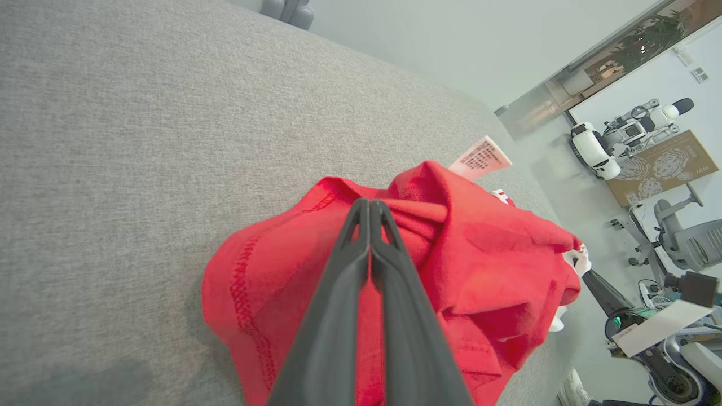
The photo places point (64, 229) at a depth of 108 millimetres.
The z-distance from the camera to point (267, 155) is 182 millimetres.
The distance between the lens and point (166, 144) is 147 millimetres.
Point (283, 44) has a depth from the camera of 259 millimetres.
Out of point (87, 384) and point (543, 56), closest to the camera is point (87, 384).
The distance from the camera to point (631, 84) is 3081 millimetres.
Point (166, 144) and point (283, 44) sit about 165 millimetres from each other.
